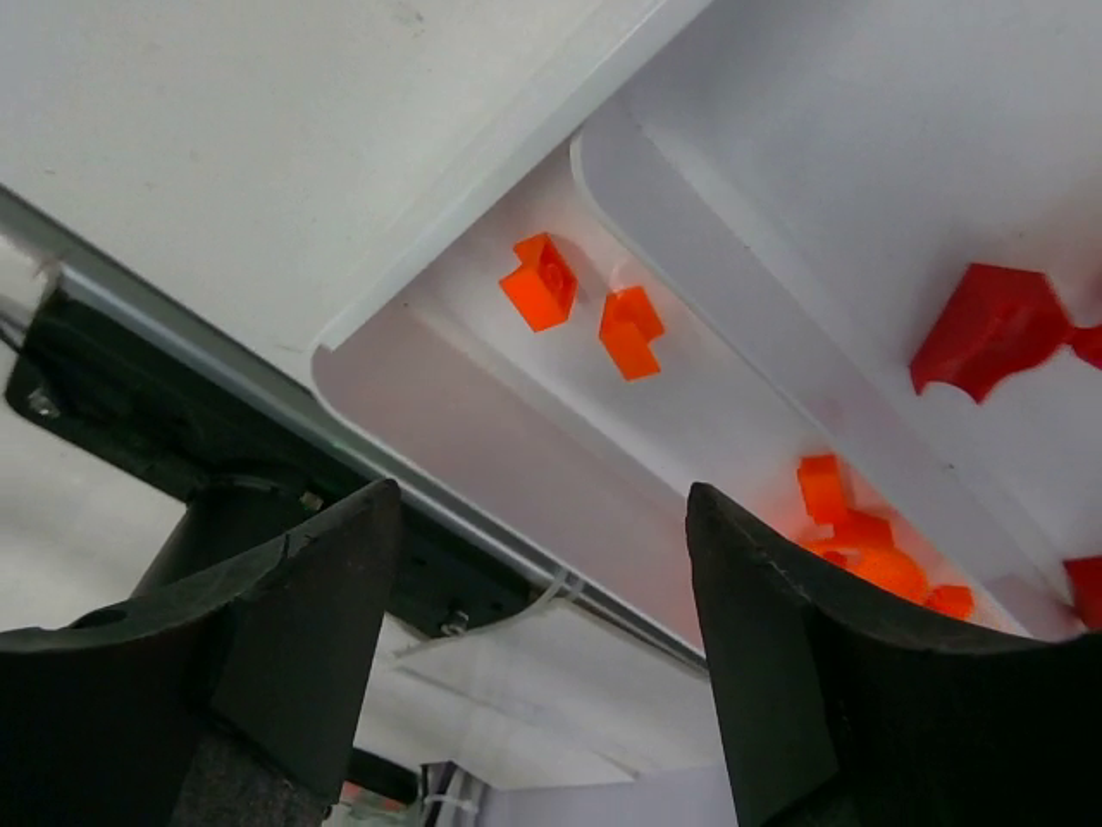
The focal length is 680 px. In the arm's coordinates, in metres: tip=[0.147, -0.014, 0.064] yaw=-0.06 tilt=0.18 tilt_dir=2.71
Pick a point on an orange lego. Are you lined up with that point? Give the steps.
Orange lego: at (541, 288)
Spot straight below the gripper: (576, 348)
Error right in the image ≈ -0.006 m
Error up in the image ≈ 0.028 m
Image right, in the arm's axes = (cos(yaw), sin(yaw)) = (cos(-0.06), sin(-0.06)) = (0.998, -0.060)
Image up, in the arm's axes = (-sin(yaw), cos(yaw)) = (0.060, 0.998)
Move = error right * image right + error up * image up = -0.006 * (0.998, -0.060) + 0.028 * (0.060, 0.998) = (-0.004, 0.028) m
Goal = tip + move = (0.147, -0.014) + (-0.004, 0.028) = (0.143, 0.014) m
Length of the move = sqrt((-0.004)^2 + 0.028^2) = 0.028 m
Lined up (within 0.02 m)? 0.028 >= 0.02, so no
